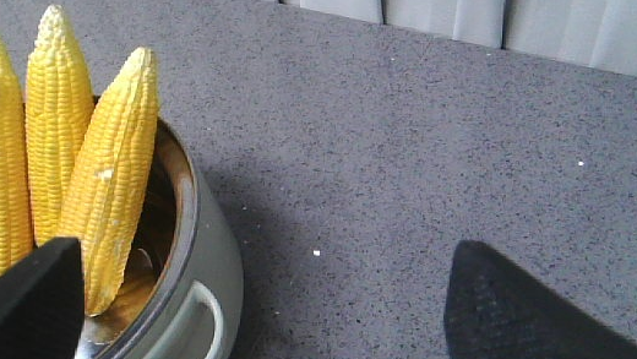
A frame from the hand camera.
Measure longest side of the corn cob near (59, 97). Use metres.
approximately 0.135 meters
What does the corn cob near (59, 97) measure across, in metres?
approximately 0.039 meters
